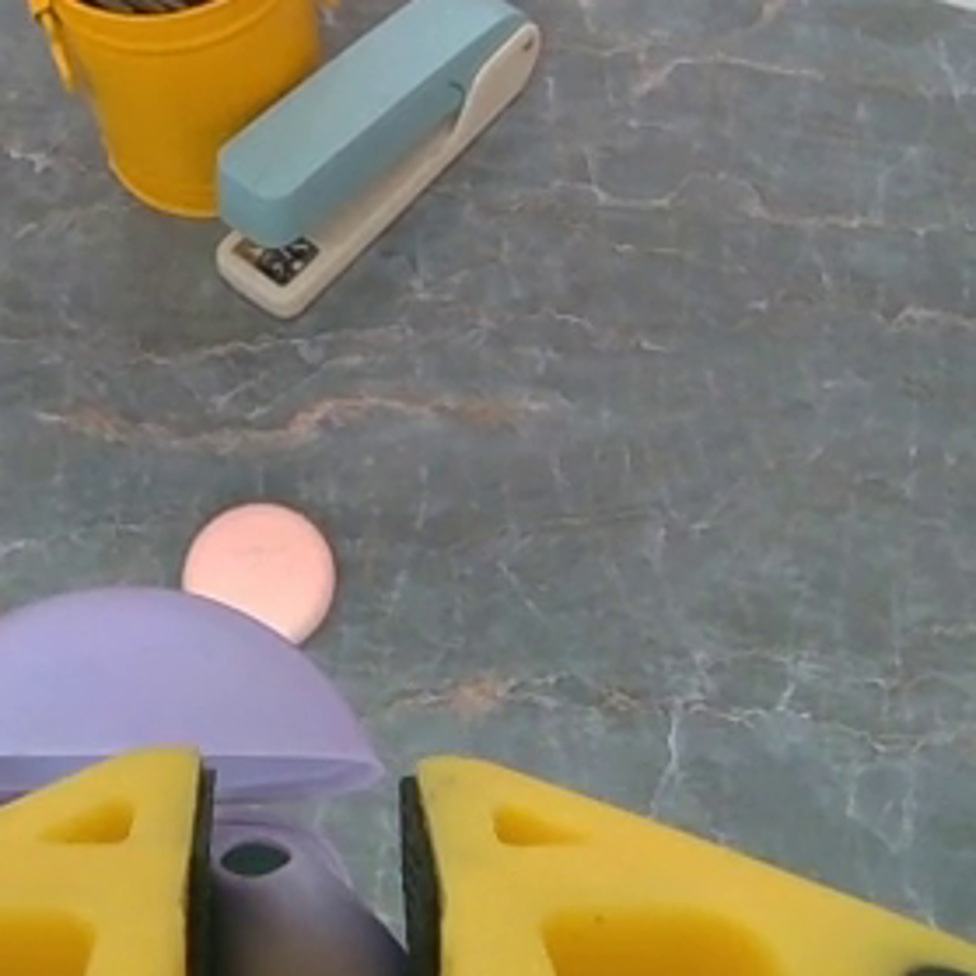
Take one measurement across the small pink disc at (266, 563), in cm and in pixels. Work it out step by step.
Real size ≈ 4.8 cm
Endpoints: (199, 532), (333, 594)
Apparent size = √((333 − 199)² + (594 − 532)²) = 148 px
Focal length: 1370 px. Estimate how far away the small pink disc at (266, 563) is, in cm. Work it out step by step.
Depth = focal length × real size / apparent size = 1370 × 4.8 / 148 = 44.4 cm
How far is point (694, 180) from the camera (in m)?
0.527
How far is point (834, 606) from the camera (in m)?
0.436
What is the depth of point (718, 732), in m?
0.420
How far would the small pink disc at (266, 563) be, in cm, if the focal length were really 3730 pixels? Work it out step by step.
Depth = focal length × real size / apparent size = 3730 × 4.8 / 148 = 121.0 cm
